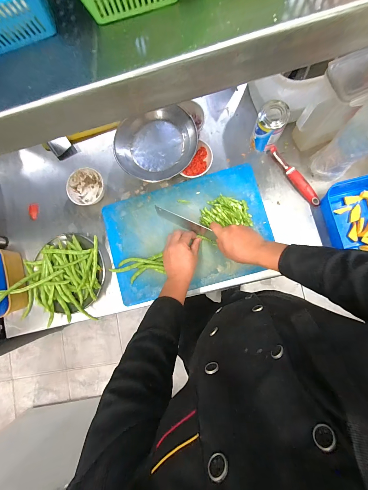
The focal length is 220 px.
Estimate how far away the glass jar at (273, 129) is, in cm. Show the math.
Edges: (282, 101), (255, 150)
Physical size ~ 14.5 cm
Size in the image = sqrt((282 - 255)**2 + (150 - 101)**2) = 56 px
Distance from the camera = focal length * physical size / size in the image = 220 * 14.5 / 56 = 57.0 cm
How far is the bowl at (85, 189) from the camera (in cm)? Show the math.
Edges: (85, 167), (85, 206)
Physical size ~ 11.5 cm
Size in the image = 206 - 167 = 39 px
Distance from the camera = focal length * physical size / size in the image = 220 * 11.5 / 39 = 64.9 cm
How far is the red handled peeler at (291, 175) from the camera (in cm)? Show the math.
Edges: (270, 147), (318, 205)
Physical size ~ 20.7 cm
Size in the image = sqrt((318 - 270)**2 + (205 - 147)**2) = 75 px
Distance from the camera = focal length * physical size / size in the image = 220 * 20.7 / 75 = 60.7 cm
